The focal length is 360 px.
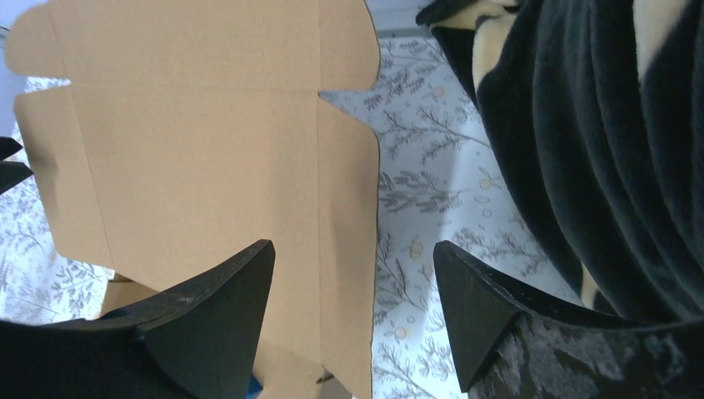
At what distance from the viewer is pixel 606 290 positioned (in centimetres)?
19.3

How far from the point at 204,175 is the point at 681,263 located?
0.256 m

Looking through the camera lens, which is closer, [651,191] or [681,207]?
[681,207]

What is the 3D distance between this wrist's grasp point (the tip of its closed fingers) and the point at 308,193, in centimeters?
6.6

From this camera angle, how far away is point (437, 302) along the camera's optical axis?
28.2cm

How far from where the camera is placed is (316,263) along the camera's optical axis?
21.9cm

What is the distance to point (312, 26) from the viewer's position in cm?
17.3

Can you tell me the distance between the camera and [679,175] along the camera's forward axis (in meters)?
0.112

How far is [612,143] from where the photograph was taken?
14.5cm

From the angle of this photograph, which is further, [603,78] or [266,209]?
[266,209]

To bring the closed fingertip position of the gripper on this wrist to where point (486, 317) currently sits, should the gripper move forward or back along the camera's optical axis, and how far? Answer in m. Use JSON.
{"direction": "back", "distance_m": 0.059}

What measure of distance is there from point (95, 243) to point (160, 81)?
200 mm

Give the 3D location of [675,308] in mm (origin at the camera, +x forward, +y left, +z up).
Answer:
(160, -144, -47)

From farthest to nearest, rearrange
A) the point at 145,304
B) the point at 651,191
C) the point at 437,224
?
the point at 437,224 > the point at 651,191 > the point at 145,304

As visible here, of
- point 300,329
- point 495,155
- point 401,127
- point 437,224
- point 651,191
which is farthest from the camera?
point 401,127

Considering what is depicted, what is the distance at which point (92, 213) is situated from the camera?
13.00 inches

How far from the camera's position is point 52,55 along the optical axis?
286 mm

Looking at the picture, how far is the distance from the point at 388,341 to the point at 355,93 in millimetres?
225

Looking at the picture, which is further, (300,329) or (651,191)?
(300,329)

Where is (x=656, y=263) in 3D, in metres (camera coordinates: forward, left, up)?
(0.156, -0.132, -0.026)

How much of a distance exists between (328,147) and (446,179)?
5.36 inches

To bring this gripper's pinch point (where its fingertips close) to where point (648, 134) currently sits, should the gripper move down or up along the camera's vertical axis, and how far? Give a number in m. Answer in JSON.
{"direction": "up", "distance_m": 0.042}

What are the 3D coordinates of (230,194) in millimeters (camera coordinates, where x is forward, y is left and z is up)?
(238, 83, 6)

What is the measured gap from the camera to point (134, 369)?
0.057 meters

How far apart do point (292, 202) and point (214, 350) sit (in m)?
0.131

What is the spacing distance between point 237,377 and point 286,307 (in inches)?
5.68

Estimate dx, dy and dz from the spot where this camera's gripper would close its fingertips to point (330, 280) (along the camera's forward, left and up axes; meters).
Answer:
(0.067, 0.015, -0.028)
